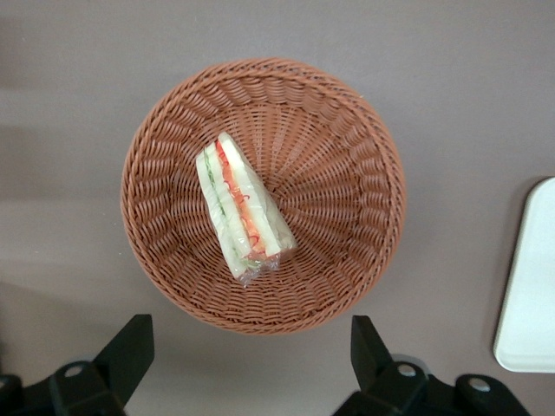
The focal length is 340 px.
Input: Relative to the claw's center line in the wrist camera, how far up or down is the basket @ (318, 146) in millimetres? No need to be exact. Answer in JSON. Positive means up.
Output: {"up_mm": 89}
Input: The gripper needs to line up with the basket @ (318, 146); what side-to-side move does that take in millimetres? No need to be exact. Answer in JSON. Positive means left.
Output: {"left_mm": -56}
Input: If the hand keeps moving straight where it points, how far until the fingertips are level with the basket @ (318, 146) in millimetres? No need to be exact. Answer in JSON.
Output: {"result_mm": 223}
